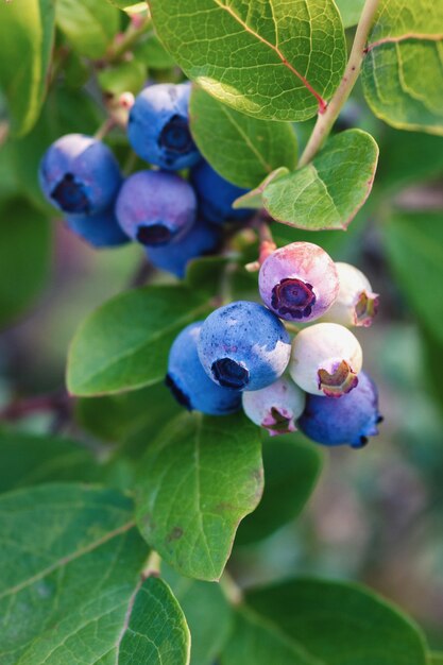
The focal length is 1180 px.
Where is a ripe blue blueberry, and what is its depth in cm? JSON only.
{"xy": [197, 378], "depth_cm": 19.4}
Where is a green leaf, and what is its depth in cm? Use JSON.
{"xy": [335, 625], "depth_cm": 24.3}
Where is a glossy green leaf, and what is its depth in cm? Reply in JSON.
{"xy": [200, 490], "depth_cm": 19.8}
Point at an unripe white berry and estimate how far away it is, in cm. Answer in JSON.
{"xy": [325, 359], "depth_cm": 18.3}
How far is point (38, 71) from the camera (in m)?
0.220
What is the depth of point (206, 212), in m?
0.219
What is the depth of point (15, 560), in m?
0.215
